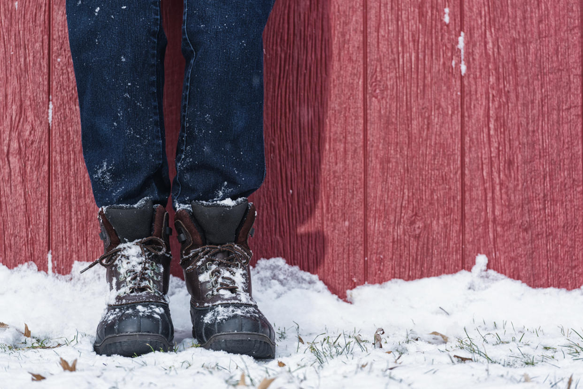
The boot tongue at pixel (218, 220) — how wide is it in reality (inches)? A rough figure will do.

Roughly 3 in.

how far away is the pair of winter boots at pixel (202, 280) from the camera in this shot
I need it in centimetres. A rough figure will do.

Roughly 84 cm.

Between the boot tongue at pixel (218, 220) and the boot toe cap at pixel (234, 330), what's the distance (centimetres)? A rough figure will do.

Roughly 16 cm.

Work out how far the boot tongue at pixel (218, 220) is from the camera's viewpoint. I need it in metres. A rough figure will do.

Roughly 0.85 m.

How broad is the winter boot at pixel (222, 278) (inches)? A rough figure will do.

Roughly 4 in.

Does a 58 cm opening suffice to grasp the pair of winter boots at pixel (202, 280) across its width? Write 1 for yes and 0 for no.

1

